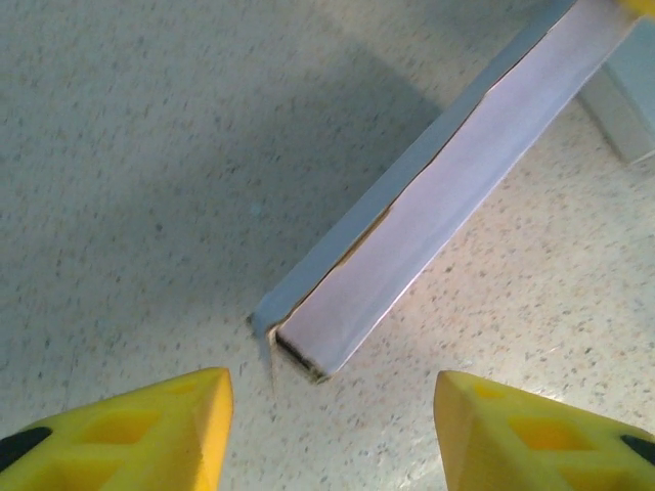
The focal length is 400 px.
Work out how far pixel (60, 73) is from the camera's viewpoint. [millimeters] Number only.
277
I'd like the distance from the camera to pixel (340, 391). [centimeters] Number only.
25.0
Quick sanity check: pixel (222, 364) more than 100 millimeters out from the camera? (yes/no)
yes
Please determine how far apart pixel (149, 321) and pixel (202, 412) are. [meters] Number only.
0.195
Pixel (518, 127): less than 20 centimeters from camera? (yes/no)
yes
